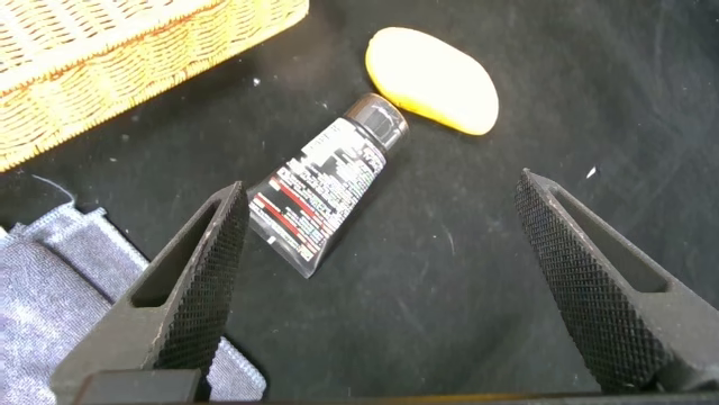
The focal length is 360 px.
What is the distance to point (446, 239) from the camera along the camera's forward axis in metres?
0.288

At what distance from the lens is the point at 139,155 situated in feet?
0.817

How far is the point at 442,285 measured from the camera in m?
0.276

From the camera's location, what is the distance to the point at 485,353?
0.879 feet

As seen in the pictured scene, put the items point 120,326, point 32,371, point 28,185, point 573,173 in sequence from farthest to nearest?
point 573,173 > point 28,185 > point 32,371 > point 120,326

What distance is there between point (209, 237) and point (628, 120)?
0.450 metres

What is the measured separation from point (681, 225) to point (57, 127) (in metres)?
0.536

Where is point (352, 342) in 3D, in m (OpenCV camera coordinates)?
(0.000, 0.096, 0.248)

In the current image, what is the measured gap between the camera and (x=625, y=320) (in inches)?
2.91

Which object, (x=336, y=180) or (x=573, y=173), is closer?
(x=336, y=180)

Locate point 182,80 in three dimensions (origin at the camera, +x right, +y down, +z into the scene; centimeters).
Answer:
(-12.8, -9.1, 27.1)

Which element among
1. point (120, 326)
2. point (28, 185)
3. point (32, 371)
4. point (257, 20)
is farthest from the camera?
point (257, 20)

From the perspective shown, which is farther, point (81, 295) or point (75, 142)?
point (75, 142)

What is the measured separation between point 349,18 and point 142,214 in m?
0.239

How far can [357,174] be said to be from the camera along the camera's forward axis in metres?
0.251

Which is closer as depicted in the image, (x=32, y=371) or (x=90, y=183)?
(x=32, y=371)

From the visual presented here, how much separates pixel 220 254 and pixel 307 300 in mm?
166

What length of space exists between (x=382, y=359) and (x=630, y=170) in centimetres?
31.6

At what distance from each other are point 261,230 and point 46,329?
0.126 meters

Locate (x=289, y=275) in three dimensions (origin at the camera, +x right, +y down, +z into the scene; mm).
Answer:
(-44, 51, 251)

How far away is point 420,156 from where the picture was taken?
0.304m

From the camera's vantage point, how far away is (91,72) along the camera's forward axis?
213mm

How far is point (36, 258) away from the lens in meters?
0.198
